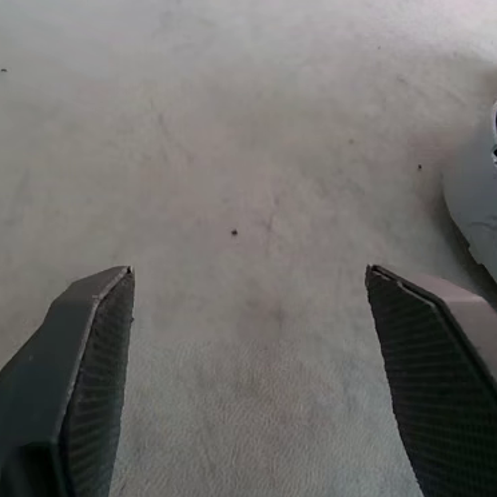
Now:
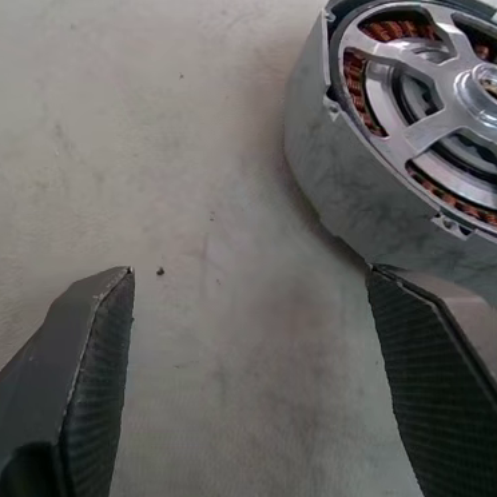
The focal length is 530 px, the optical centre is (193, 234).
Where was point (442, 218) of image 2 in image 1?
moved
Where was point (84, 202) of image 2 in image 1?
[174, 176]
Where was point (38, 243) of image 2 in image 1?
[136, 200]
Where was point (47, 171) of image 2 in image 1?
[146, 149]
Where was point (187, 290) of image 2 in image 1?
[251, 255]
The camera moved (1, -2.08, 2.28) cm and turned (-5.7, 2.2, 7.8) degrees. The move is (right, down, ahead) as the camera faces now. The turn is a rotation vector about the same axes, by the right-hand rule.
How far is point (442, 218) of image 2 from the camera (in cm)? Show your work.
In image 1: it moved, so can't triangulate
Depth: about 9.4 cm
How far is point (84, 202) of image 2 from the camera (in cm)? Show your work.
In image 1: (174, 176)
Lens distortion: small
Without the rotation = (174, 176) rotated by (5.7, -2.2, -7.8) degrees = (142, 126)
Disparity in y = 126 - 202 = -76 px
Pixels from centre = 126 - 234 = -108 px
Depth = (focal length * move down - pixels from centre * move ahead) / disparity = (530 * (-2.08) - (-108) * 2.28) / (-76) = (-1102.4 - (-246.24)) / (-76) = -856.16 / (-76) = 11.3 cm
